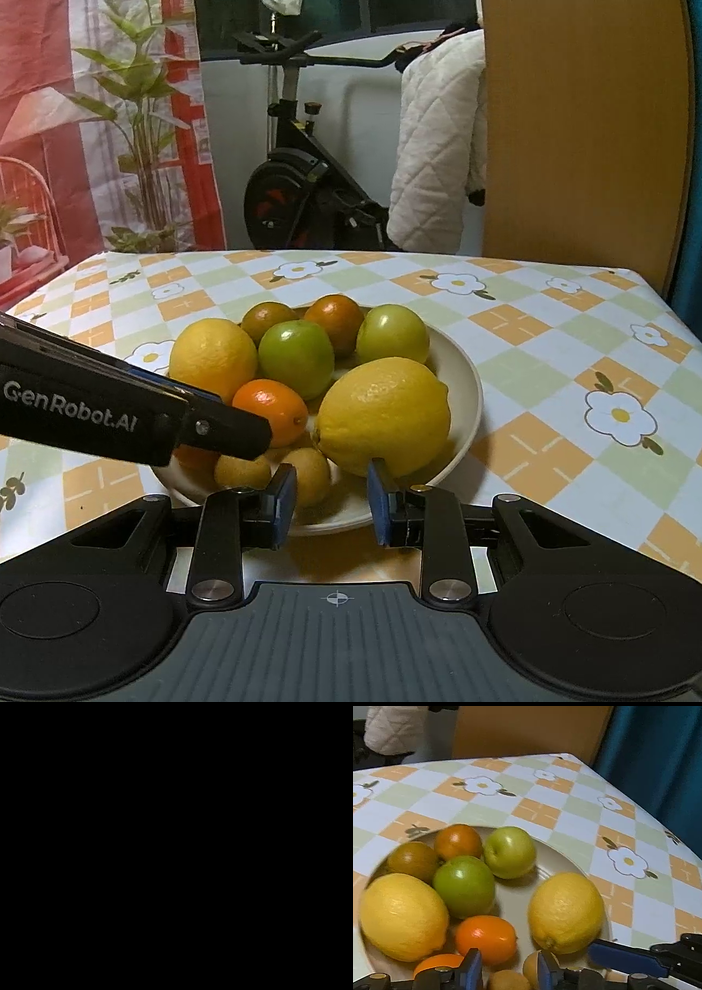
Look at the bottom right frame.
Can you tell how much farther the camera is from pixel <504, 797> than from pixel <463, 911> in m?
0.193
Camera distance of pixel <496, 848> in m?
0.247
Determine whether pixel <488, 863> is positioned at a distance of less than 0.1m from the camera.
No.
